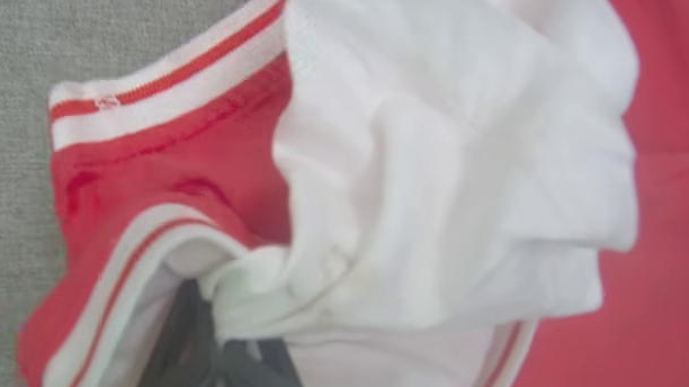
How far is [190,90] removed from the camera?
0.16 metres

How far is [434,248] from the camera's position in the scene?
95 mm

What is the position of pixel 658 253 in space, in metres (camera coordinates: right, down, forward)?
(0.112, 0.023, 0.221)

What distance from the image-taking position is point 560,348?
7.64 inches

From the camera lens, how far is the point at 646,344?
214 mm

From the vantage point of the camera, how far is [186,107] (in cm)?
15.3

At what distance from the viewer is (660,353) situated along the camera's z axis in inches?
8.54

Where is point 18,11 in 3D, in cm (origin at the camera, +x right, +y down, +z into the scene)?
(-9.7, -5.6, 15.6)

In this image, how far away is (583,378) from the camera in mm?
200

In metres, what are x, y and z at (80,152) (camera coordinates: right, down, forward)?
(-0.070, -0.012, 0.140)

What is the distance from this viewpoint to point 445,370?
127 millimetres

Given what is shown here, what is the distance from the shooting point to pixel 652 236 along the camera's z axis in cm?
22.1
